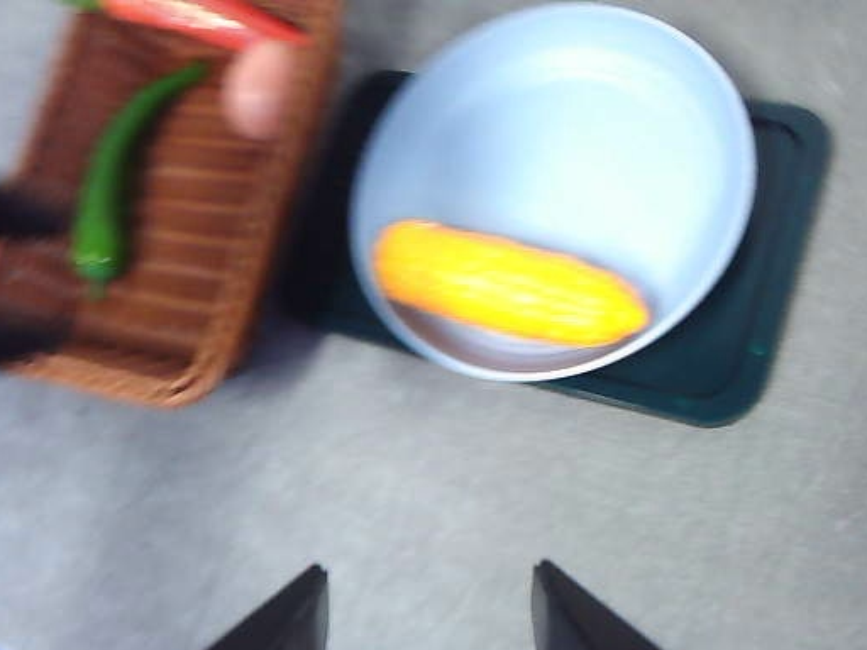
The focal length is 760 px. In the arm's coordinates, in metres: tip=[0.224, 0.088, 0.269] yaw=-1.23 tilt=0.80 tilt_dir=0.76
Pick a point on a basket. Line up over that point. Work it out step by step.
Basket: pixel (197, 254)
Going straight down, the gripper lands at: (642, 648)
Offset right in the image ~ -0.241 m
Offset up in the image ~ 0.228 m
Image right, in the arm's axes = (cos(yaw), sin(yaw)) = (cos(-1.23), sin(-1.23)) = (0.334, -0.942)
Image up, in the arm's axes = (-sin(yaw), cos(yaw)) = (0.942, 0.334)
Move = offset right * image right + offset up * image up = -0.241 * (0.334, -0.942) + 0.228 * (0.942, 0.334) = (0.134, 0.303) m
New position = tip + move = (0.224, 0.088) + (0.134, 0.303) = (0.358, 0.391) m
Length of the move = sqrt(0.134**2 + 0.303**2) = 0.331 m
Lined up to begin with (within 0.02 m)? 0.331 >= 0.02, so no
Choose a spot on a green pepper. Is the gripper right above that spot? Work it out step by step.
Green pepper: pixel (112, 178)
Going straight down, the gripper lands at: (642, 648)
Offset right in the image ~ -0.286 m
Offset up in the image ~ 0.273 m
Image right, in the arm's axes = (cos(yaw), sin(yaw)) = (cos(-1.23), sin(-1.23)) = (0.334, -0.942)
Image up, in the arm's axes = (-sin(yaw), cos(yaw)) = (0.942, 0.334)
Move = offset right * image right + offset up * image up = -0.286 * (0.334, -0.942) + 0.273 * (0.942, 0.334) = (0.162, 0.361) m
New position = tip + move = (0.224, 0.088) + (0.162, 0.361) = (0.386, 0.449) m
Length of the move = sqrt(0.162**2 + 0.361**2) = 0.396 m
Lined up (within 0.02 m)? 0.396 >= 0.02, so no
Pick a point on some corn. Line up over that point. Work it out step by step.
Corn: pixel (512, 281)
Going straight down, the gripper lands at: (642, 648)
Offset right in the image ~ -0.038 m
Offset up in the image ~ 0.161 m
Image right, in the arm's axes = (cos(yaw), sin(yaw)) = (cos(-1.23), sin(-1.23)) = (0.334, -0.942)
Image up, in the arm's axes = (-sin(yaw), cos(yaw)) = (0.942, 0.334)
Move = offset right * image right + offset up * image up = -0.038 * (0.334, -0.942) + 0.161 * (0.942, 0.334) = (0.139, 0.090) m
New position = tip + move = (0.224, 0.088) + (0.139, 0.090) = (0.363, 0.178) m
Length of the move = sqrt(0.139**2 + 0.090**2) = 0.166 m
Lined up to begin with (within 0.02 m)? 0.166 >= 0.02, so no
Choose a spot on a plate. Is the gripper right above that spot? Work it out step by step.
Plate: pixel (585, 87)
Going straight down, the gripper lands at: (642, 648)
Offset right in the image ~ -0.003 m
Offset up in the image ~ 0.283 m
Image right, in the arm's axes = (cos(yaw), sin(yaw)) = (cos(-1.23), sin(-1.23)) = (0.334, -0.942)
Image up, in the arm's axes = (-sin(yaw), cos(yaw)) = (0.942, 0.334)
Move = offset right * image right + offset up * image up = -0.003 * (0.334, -0.942) + 0.283 * (0.942, 0.334) = (0.266, 0.097) m
New position = tip + move = (0.224, 0.088) + (0.266, 0.097) = (0.490, 0.185) m
Length of the move = sqrt(0.266**2 + 0.097**2) = 0.283 m
Lined up (within 0.02 m)? 0.283 >= 0.02, so no
